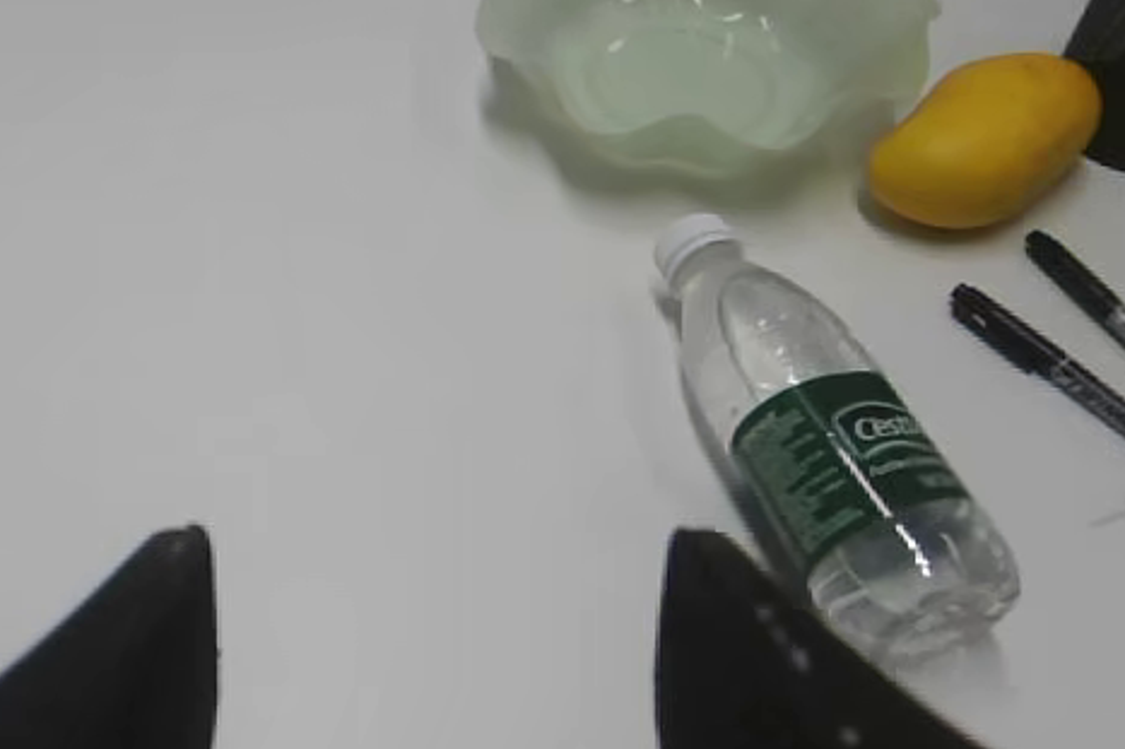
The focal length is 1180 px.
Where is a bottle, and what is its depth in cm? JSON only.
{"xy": [906, 567], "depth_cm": 35.2}
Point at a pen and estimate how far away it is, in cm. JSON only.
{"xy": [1015, 340], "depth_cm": 46.6}
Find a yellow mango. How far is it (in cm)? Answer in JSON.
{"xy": [1010, 121], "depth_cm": 48.6}
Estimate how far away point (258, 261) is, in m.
0.497
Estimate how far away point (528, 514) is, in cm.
41.3
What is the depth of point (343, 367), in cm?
45.7
